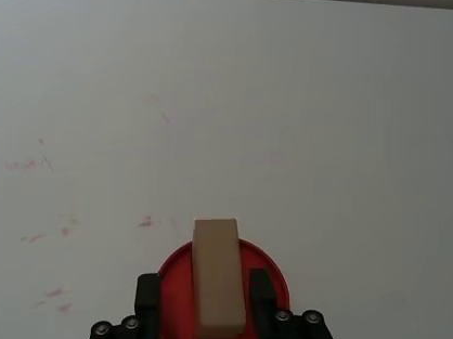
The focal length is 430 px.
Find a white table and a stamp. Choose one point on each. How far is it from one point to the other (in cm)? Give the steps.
White table: at (367, 134), depth ≈ 26.7 cm
Stamp: at (216, 278), depth ≈ 17.3 cm
Gap in the image plane ≈ 12.1 cm
Depth gap = 26.7 − 17.3 = 9.4 cm
Total distance = √(gap in the image plane² + depth gap²) = √(12.1² + 9.4²) = 15.3 cm
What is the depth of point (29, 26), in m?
0.311
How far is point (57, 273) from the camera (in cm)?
22.6
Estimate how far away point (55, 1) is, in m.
0.325
